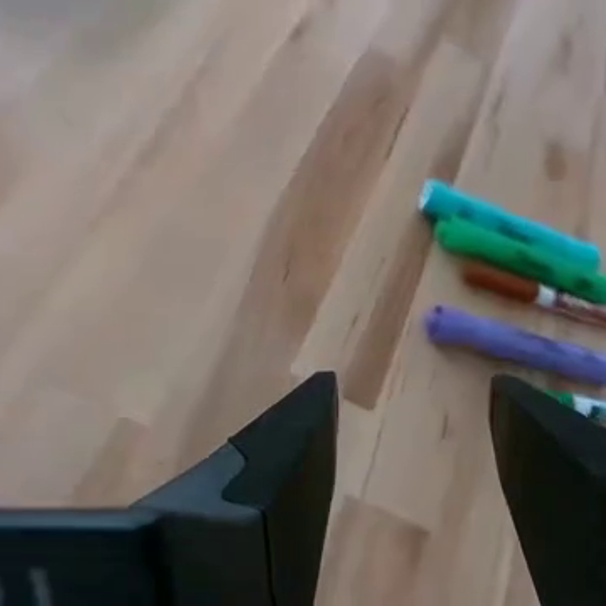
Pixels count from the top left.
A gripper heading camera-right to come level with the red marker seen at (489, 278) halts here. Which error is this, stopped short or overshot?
stopped short
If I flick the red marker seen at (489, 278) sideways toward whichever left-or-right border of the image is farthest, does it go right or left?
left
